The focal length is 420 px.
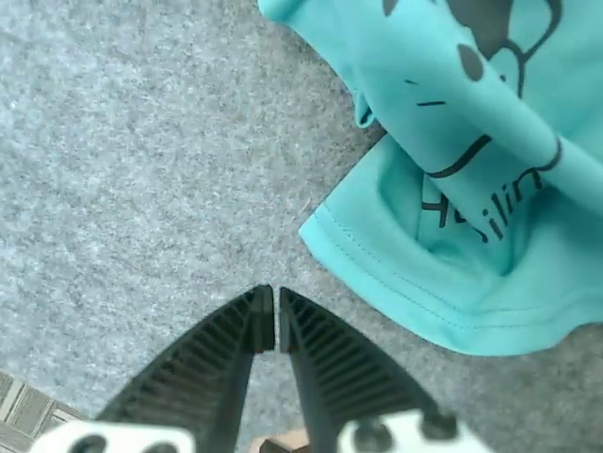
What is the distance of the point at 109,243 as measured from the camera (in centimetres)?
17.9

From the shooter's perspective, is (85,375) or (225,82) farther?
(85,375)

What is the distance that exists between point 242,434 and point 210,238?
10.2cm

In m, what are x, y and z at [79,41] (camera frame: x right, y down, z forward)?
(-0.080, -0.068, 0.155)

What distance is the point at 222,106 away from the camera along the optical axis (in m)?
0.161

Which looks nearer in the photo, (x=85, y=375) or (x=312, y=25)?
(x=312, y=25)

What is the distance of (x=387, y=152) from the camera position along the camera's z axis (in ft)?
0.483

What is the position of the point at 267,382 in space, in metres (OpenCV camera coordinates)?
(-0.016, 0.072, 0.199)

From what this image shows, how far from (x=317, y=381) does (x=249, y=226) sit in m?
0.093

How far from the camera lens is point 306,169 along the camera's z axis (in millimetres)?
167

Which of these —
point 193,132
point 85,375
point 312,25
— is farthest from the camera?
point 85,375

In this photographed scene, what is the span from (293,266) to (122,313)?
0.079 meters

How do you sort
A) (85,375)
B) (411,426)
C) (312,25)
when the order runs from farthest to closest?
(85,375)
(312,25)
(411,426)

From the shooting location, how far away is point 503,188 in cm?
14.2

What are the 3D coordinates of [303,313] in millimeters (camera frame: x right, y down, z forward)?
(1, 24, 119)

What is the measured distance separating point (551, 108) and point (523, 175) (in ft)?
0.091

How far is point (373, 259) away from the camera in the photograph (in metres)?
0.158

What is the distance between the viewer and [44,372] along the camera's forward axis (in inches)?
7.88

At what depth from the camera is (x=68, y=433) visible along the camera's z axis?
0.236 feet

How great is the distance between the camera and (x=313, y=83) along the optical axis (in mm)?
157

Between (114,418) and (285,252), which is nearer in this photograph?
(114,418)

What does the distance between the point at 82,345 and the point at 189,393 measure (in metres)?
0.135

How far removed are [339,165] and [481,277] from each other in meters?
0.068
